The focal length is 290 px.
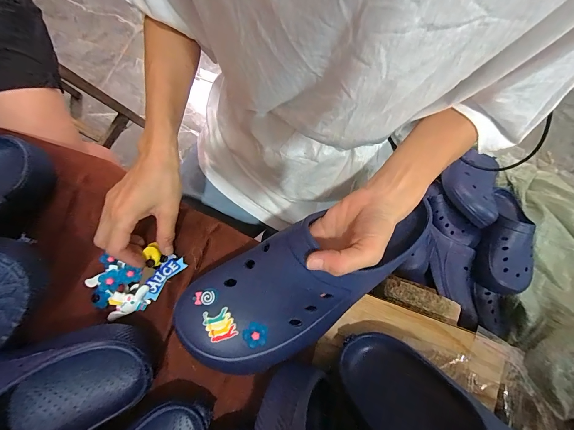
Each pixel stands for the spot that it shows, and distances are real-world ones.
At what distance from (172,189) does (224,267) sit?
0.105 meters

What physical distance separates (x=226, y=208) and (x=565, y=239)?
84.9 cm

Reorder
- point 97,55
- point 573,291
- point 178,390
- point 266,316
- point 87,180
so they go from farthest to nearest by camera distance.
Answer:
point 97,55 → point 573,291 → point 87,180 → point 178,390 → point 266,316

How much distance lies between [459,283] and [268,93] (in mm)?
633

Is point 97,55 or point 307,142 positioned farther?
point 97,55

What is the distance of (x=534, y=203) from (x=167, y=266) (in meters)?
0.888

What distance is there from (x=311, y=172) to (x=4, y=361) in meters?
0.383

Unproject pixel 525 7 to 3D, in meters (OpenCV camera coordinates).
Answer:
(0.146, -0.127, 0.178)

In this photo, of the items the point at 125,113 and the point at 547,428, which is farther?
the point at 125,113

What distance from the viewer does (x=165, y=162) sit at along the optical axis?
1.052 ft

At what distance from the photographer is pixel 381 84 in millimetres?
244

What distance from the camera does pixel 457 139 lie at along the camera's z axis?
30.5 centimetres

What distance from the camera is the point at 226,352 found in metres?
0.287

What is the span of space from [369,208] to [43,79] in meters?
0.650

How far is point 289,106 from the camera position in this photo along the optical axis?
0.345 meters

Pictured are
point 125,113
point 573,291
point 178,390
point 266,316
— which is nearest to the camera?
point 266,316

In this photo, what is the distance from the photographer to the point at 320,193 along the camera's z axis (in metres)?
0.440

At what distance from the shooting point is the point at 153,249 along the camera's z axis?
35.7 cm

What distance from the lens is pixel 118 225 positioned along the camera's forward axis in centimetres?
30.4

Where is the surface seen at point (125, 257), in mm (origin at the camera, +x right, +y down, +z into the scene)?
(-182, 47, 329)

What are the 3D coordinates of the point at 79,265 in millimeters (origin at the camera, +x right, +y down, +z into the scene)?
(-264, 64, 373)

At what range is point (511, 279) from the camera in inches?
25.55

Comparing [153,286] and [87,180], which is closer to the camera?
[153,286]
